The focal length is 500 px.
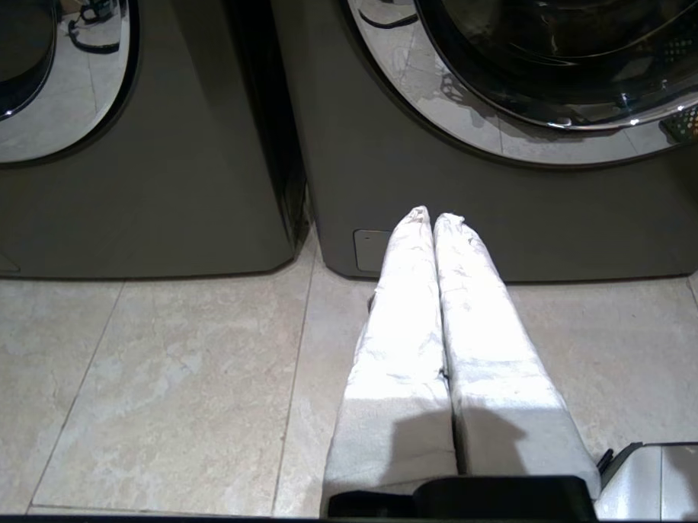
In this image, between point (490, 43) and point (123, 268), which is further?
point (123, 268)

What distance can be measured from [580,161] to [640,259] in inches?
11.71

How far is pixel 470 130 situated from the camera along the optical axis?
56.3cm

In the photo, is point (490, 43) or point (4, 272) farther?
point (4, 272)

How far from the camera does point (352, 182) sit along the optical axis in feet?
2.185

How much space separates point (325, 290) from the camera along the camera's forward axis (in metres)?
0.878

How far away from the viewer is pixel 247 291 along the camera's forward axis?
889mm

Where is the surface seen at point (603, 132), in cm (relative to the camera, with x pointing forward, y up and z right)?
(54.6, 14.8, 29.3)

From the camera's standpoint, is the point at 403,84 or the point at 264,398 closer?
the point at 403,84

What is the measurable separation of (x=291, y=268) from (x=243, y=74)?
15.75 inches

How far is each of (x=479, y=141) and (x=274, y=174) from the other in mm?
319

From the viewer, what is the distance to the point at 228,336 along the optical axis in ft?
2.751

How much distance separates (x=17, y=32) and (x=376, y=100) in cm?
38.8

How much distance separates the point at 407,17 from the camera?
469mm

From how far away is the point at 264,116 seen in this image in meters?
0.665

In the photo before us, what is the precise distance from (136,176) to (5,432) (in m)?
0.441

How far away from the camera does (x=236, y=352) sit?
0.820 meters

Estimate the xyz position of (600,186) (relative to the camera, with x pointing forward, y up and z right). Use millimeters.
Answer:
(637, 100, 337)

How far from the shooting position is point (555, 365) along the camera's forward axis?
76.2 cm

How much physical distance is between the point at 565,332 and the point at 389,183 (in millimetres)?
402

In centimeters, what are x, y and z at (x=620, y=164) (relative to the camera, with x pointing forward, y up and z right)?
(59.6, 12.3, 34.2)
